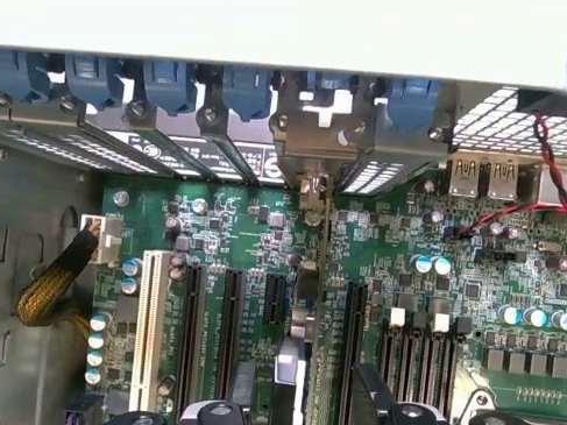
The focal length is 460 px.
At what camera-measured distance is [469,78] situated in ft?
0.27

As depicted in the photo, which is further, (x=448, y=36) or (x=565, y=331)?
(x=565, y=331)

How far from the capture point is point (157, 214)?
23.7 centimetres

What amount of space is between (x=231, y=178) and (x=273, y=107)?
0.11 m

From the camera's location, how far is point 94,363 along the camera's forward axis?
0.23 meters

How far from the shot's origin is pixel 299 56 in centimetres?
8.5

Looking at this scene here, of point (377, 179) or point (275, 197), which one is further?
point (275, 197)

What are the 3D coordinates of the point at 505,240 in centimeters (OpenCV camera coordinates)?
(11.0, 1.4, 22.8)

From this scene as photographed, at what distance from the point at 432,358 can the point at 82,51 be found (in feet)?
0.67

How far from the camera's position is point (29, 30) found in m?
0.09

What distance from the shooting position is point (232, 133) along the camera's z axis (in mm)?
135

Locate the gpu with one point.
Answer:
(291, 367)

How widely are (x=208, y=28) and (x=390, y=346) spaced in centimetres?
18.5

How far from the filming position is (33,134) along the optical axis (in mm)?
145

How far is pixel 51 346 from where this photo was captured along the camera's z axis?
21.1 cm

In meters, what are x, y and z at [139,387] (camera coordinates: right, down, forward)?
(-0.071, 0.086, 0.218)

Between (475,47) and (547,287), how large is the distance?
0.19 meters

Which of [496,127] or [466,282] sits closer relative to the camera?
[496,127]
